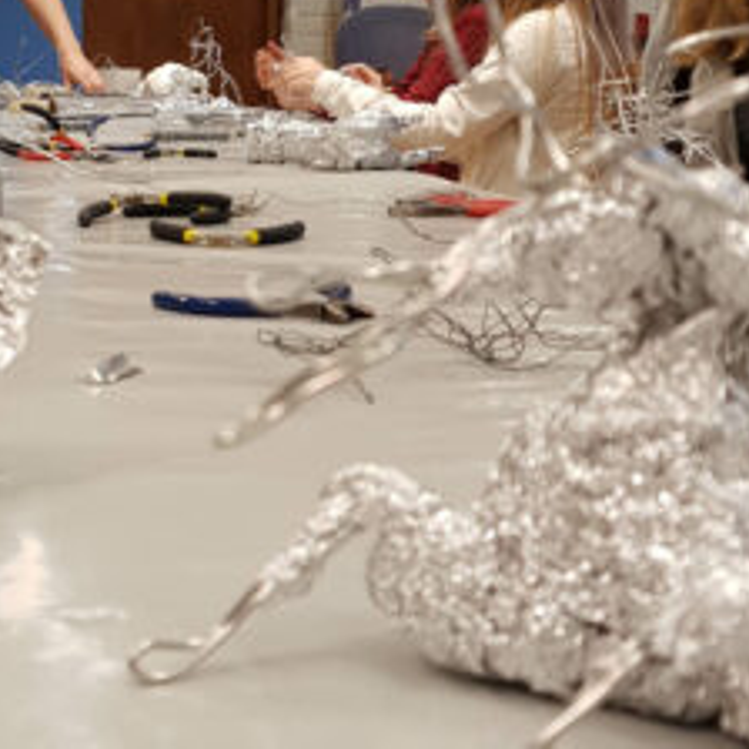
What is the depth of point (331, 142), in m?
1.734
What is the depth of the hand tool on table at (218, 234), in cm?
116.2
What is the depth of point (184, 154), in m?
1.901
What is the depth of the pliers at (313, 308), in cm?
88.2
